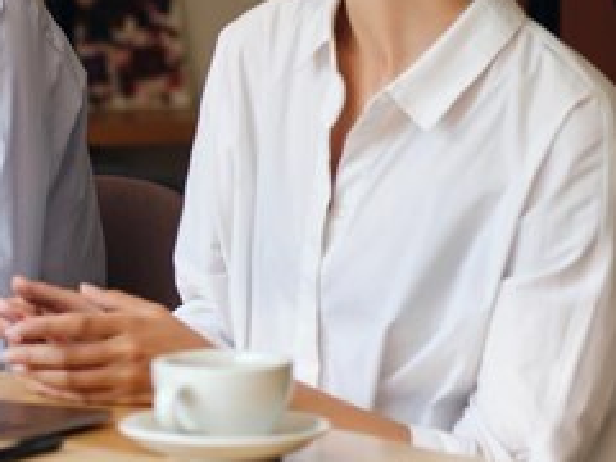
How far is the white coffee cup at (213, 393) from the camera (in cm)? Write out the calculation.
Opposite edges: (153, 391), (292, 391)
True size ≈ 9.1 cm
Apparent size = 292 - 153 = 139 px
Focal length ≈ 2590 px
Distance from the camera = focal length · true size / apparent size = 2590 · 9.1 / 139 = 169.6 cm
